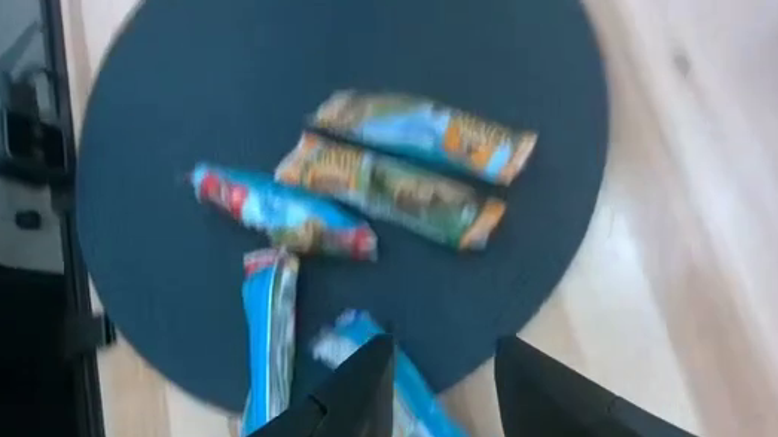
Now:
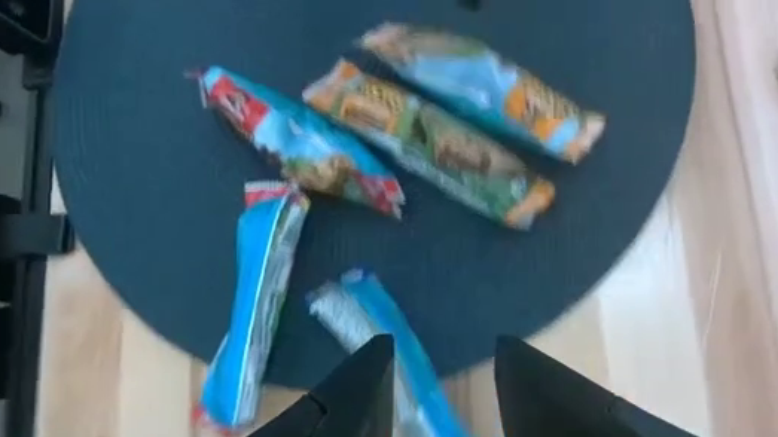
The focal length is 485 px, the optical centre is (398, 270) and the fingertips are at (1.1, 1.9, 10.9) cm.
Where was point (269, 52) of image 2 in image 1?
[243, 140]
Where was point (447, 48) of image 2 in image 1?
[386, 107]
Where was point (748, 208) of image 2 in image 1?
[681, 187]
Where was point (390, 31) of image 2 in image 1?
[337, 104]
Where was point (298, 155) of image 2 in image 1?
[280, 224]
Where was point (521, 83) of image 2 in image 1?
[454, 124]
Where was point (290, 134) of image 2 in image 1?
[270, 208]
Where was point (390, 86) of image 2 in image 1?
[347, 148]
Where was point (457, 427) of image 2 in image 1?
[458, 434]
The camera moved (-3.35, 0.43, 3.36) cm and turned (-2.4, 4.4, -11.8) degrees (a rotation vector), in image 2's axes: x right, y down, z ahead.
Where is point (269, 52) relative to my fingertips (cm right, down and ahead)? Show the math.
Match in image 1: (243, 140)
Lens distortion: small
Corrected for the turn = (243, 140) rotated by (2.4, -4.4, 11.8) degrees = (232, 80)
Disparity in x = 232 − 269 = -37 px
Pixels from centre = 232 − 398 = -166 px
Depth = (focal length × move right − pixels from centre × move ahead) ÷ disparity = (485 × (-3.35) − (-166) × 3.36) ÷ (-37) = (-1624.75 − (-557.76)) ÷ (-37) = -1066.99 ÷ (-37) = 28.8 cm
Right of the camera = (x − centre x) × depth ÷ focal length = (269 − 398) × 28.8 ÷ 485 = -7.7 cm
Down from the camera = (y − centre y) × depth ÷ focal length = (52 − 270) × 28.8 ÷ 485 = -12.9 cm
Offset = (right, down, depth) − fingertips = (-7.7, -12.9, 28.8) − (1.1, 1.9, 10.9) = (-8.8, -14.8, 17.9) cm
Between the fingers? no
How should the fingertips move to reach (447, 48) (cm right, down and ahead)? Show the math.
Match in image 1: (386, 107)
Lens distortion: small
Corrected for the turn = (386, 107) rotated by (2.4, -4.4, 11.8) degrees = (385, 81)
Disparity in x = 385 − 447 = -62 px
Pixels from centre = 385 − 398 = -13 px
Depth = (focal length × move right − pixels from centre × move ahead) ÷ disparity = (485 × (-3.35) − (-13) × 3.36) ÷ (-62) = (-1624.75 − (-43.68)) ÷ (-62) = -1581.07 ÷ (-62) = 25.5 cm
Right of the camera = (x − centre x) × depth ÷ focal length = (447 − 398) × 25.5 ÷ 485 = 2.6 cm
Down from the camera = (y − centre y) × depth ÷ focal length = (48 − 270) × 25.5 ÷ 485 = -11.7 cm
Offset = (right, down, depth) − fingertips = (2.6, -11.7, 25.5) − (1.1, 1.9, 10.9) = (1.5, -13.6, 14.6) cm
Between the fingers? no
